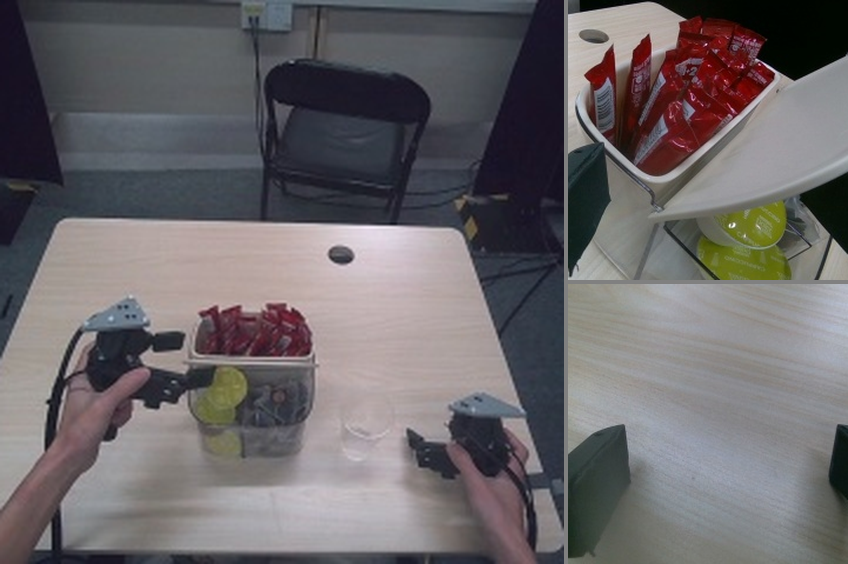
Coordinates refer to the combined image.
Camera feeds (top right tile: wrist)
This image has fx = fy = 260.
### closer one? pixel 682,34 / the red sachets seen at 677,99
The red sachets seen at 677,99.

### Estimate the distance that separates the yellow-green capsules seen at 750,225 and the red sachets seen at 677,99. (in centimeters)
Approximately 7.4 centimeters.

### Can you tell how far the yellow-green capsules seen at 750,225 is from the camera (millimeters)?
Approximately 132 millimeters.

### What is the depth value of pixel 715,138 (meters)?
Approximately 0.137 meters.

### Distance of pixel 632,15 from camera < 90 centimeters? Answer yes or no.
Yes.

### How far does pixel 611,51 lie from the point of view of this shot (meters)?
Approximately 0.119 meters.

